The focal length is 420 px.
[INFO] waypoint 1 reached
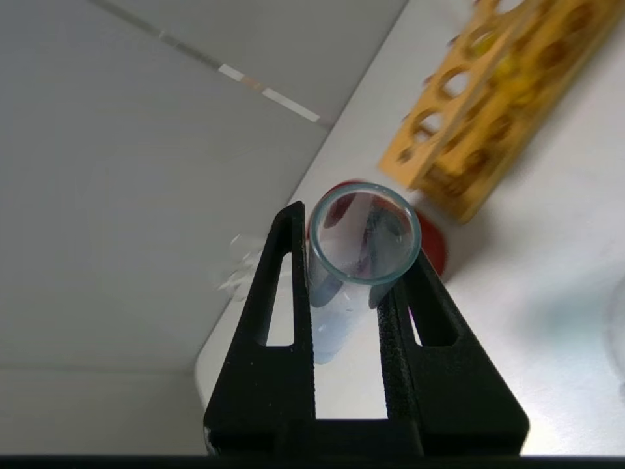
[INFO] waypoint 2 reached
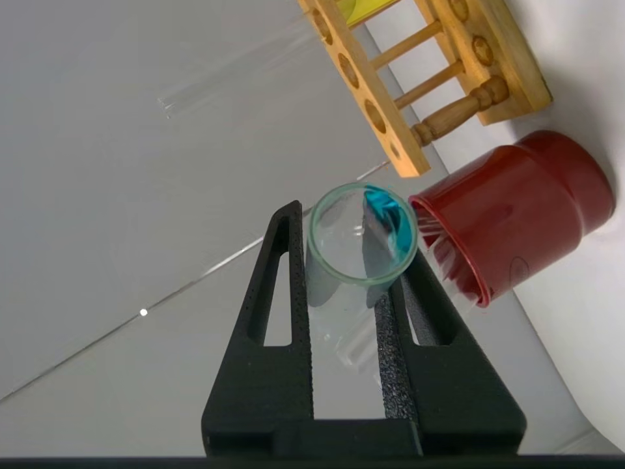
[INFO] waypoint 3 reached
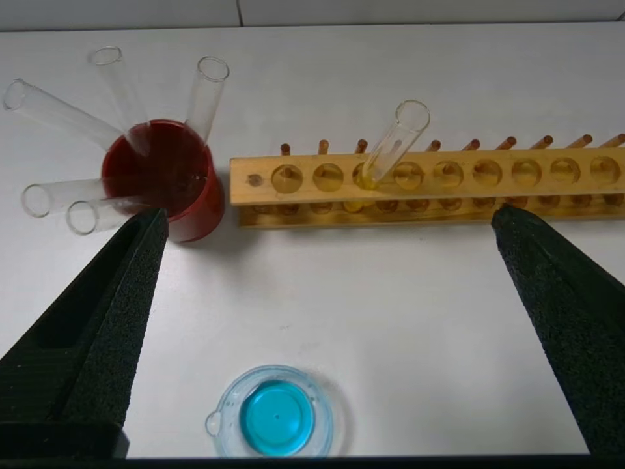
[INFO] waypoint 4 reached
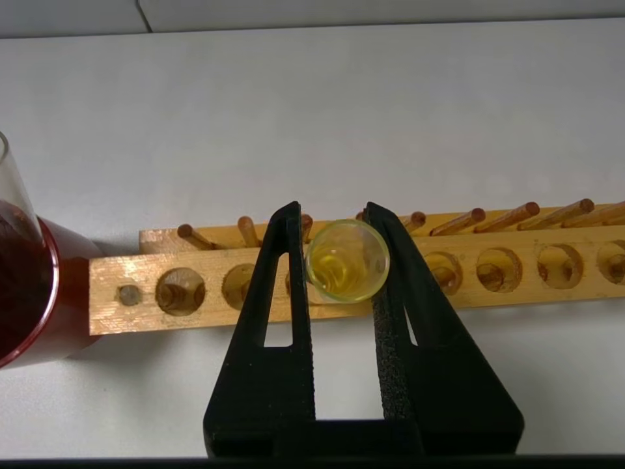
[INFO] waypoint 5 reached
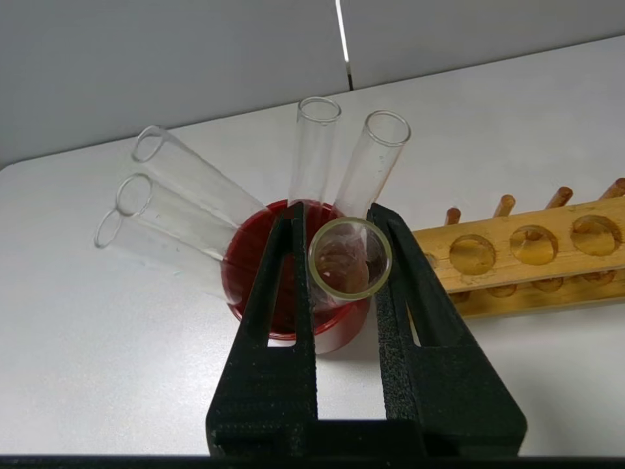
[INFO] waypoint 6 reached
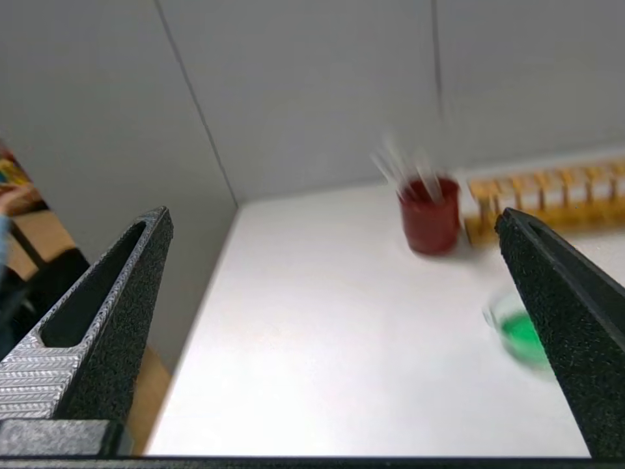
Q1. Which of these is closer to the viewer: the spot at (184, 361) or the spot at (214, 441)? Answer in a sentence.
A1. From the camera's viewpoint, the closer of the spot at (184, 361) and the spot at (214, 441) is the spot at (214, 441).

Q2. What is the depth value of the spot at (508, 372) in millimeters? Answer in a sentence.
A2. The z-distance from the camera to the spot at (508, 372) is 430 mm.

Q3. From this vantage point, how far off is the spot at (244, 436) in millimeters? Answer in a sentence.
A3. The spot at (244, 436) is at a depth of 442 mm.

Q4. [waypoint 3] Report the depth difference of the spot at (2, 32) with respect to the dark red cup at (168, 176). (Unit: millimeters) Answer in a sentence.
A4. The distance from the camera to the spot at (2, 32) exceeds that to the dark red cup at (168, 176) by 104 mm.

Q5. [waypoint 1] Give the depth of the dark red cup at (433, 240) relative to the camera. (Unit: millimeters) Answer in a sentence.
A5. Seen from the camera, the dark red cup at (433, 240) lies at a depth of 337 mm.

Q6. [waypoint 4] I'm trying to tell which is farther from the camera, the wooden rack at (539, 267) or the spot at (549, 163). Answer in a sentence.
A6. When the wooden rack at (539, 267) and the spot at (549, 163) are compared by camera distance, the farther is the spot at (549, 163).

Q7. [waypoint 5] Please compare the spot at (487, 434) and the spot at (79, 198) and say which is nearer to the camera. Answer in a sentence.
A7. Of the spot at (487, 434) and the spot at (79, 198), the lower depth value goes to the spot at (487, 434).

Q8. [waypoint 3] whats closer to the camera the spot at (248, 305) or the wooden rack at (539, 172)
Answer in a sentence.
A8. Out of the spot at (248, 305) and the wooden rack at (539, 172), closest to the camera is the wooden rack at (539, 172).

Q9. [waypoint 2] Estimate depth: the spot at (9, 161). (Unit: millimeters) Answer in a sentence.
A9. The spot at (9, 161) appears at a camera distance of 424 mm.

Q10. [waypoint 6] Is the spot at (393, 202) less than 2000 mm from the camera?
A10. yes

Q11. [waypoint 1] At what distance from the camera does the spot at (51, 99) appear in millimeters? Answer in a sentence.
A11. From where the picture was taken, the spot at (51, 99) is about 351 mm away.

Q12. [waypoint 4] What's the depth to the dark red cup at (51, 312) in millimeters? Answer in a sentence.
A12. By my estimate, the dark red cup at (51, 312) is 183 mm from the camera.

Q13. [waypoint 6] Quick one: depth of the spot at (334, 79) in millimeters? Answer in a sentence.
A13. The camera is separated from the spot at (334, 79) by 682 mm.

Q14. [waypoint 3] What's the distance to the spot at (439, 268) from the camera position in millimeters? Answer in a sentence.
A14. The camera is separated from the spot at (439, 268) by 388 mm.

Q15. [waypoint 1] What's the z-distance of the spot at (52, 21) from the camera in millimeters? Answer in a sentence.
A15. Along the camera's viewing axis, the spot at (52, 21) is 321 mm out.

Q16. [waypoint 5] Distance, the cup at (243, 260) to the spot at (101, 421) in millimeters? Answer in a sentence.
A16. The real-world distance between the cup at (243, 260) and the spot at (101, 421) is approximately 186 mm.

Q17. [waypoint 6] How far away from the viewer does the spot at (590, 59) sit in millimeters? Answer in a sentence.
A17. Measured from the camera, the spot at (590, 59) is 626 mm away.

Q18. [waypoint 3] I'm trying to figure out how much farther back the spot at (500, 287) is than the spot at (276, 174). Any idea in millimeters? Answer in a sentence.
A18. How much farther the spot at (500, 287) is than the spot at (276, 174) from the camera: 70 mm.

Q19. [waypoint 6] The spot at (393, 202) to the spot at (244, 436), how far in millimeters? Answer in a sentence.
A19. The estimated distance from the spot at (244, 436) to the spot at (393, 202) is 429 mm.

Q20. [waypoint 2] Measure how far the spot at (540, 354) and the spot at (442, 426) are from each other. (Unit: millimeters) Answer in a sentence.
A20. Measured in 3D, the distance from the spot at (540, 354) to the spot at (442, 426) is 521 mm.

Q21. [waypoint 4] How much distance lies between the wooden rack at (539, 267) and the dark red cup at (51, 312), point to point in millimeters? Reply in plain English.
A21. Straight-line distance, the wooden rack at (539, 267) to the dark red cup at (51, 312): 230 mm.

